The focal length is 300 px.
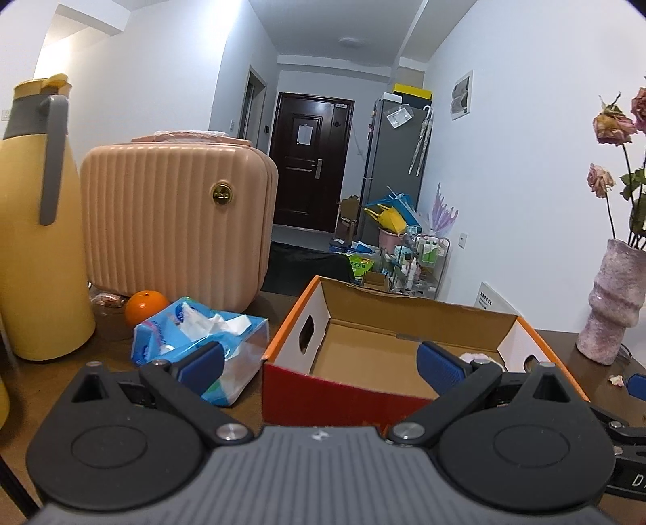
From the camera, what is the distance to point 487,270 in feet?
4.439

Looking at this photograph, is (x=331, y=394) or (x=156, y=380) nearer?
(x=156, y=380)

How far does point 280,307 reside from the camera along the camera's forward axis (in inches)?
18.87

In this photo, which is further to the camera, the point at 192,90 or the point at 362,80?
the point at 362,80

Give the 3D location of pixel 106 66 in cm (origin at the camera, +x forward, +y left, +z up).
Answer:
(201.5, 227.8, 215.8)

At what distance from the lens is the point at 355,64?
11.964ft

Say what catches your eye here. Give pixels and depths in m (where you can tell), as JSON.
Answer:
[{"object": "blue tissue pack", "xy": [202, 343]}, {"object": "yellow jug", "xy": [36, 226]}, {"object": "open cardboard box", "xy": [343, 388], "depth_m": 0.218}, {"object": "pink ribbed case", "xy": [174, 218], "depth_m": 0.350}]

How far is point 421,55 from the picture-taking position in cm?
267.3

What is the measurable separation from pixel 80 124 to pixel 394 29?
11.636 feet

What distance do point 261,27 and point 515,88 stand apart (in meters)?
3.031

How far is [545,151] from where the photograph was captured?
35.54 inches

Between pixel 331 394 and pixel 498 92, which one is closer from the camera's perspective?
pixel 331 394

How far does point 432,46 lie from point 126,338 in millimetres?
3465

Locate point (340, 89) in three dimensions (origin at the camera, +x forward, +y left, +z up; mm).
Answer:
(3933, -282, 2681)

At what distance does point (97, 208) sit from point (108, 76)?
10.477 feet

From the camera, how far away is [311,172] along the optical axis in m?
4.410

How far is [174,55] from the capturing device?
79.57 inches

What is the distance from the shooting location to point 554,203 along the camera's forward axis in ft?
2.815
